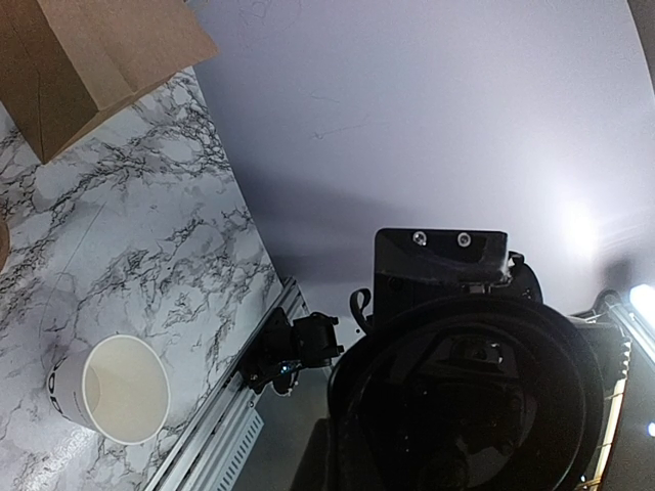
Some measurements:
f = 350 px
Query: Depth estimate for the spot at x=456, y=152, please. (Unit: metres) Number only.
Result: 0.639
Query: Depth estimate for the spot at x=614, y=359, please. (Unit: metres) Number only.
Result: 0.141
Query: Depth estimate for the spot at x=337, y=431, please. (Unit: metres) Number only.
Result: 0.082
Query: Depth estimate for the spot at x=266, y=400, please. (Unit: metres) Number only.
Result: 0.565
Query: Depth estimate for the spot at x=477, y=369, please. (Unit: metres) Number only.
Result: 0.099
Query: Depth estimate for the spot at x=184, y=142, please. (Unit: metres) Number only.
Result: 0.533
